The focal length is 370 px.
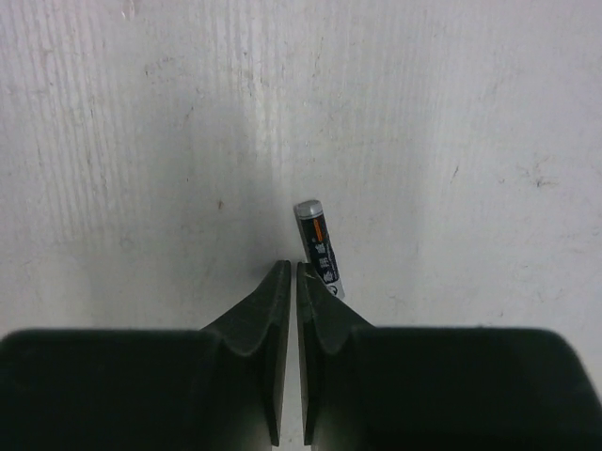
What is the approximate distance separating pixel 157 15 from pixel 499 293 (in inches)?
7.31

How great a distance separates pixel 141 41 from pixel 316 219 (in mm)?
84

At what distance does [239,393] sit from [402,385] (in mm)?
27

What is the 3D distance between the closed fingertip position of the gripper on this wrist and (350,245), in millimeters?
27

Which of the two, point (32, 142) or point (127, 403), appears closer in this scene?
point (127, 403)

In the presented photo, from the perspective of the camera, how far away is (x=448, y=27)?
0.140 metres

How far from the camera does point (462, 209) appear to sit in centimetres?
16.2

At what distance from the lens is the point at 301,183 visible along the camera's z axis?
14.3 cm

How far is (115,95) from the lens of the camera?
12.1 cm

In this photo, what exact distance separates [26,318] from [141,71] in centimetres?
9.7

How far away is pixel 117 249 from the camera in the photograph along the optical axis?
13.3 cm

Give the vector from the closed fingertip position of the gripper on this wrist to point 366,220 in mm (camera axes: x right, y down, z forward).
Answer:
(31, -20, 4)

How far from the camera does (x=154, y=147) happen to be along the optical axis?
12.7cm

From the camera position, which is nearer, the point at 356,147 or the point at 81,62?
the point at 81,62

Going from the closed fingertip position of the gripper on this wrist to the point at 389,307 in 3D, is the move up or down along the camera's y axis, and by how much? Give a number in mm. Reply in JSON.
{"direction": "down", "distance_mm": 19}

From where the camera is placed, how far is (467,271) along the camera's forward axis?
0.563 feet

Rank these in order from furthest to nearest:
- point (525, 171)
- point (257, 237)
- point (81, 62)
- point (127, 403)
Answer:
point (525, 171) → point (257, 237) → point (81, 62) → point (127, 403)

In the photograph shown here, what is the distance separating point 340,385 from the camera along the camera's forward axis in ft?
0.155

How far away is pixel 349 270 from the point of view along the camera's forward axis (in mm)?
157

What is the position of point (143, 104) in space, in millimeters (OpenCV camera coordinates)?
(-52, -40, 123)

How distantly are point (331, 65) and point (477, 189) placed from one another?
8.3 cm

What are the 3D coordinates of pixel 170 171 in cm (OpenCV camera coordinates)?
(-4.5, -1.9, 13.1)

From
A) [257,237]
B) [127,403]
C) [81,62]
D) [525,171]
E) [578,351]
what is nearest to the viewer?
[127,403]

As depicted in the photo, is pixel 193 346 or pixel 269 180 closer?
pixel 193 346

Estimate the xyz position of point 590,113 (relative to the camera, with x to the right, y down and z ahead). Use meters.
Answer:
(0.131, -0.050, 0.165)

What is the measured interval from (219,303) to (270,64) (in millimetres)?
92

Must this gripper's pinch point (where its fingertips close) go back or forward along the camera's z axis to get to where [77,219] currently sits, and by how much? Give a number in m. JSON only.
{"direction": "back", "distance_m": 0.022}
